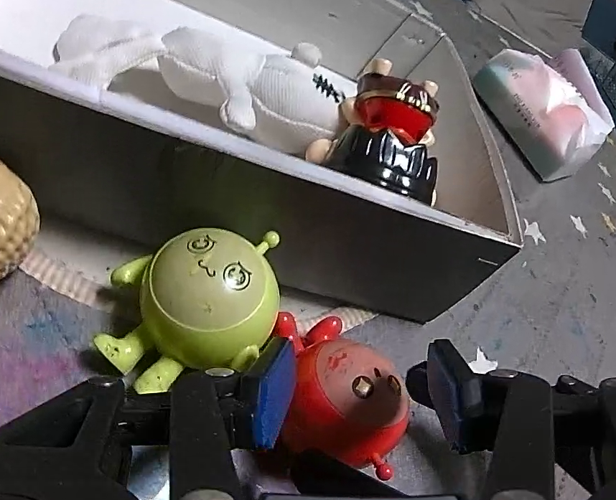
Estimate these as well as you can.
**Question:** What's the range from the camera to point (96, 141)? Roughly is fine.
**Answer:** From the lens, point (96, 141) is about 7 inches away.

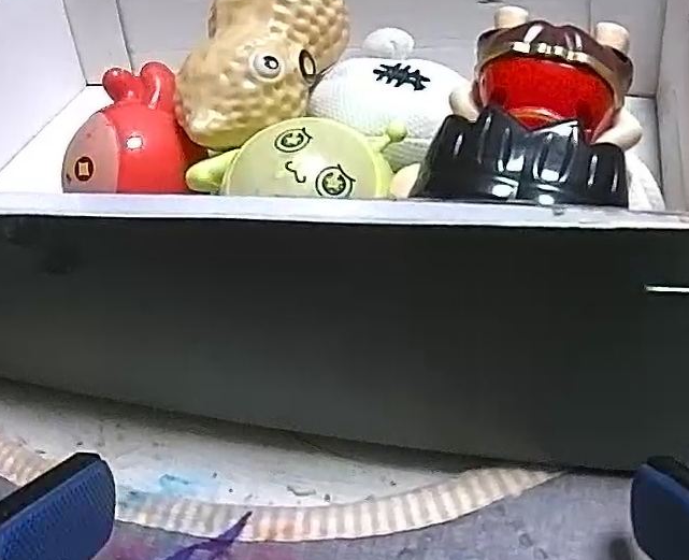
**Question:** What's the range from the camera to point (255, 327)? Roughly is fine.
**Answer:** From the lens, point (255, 327) is about 7 inches away.

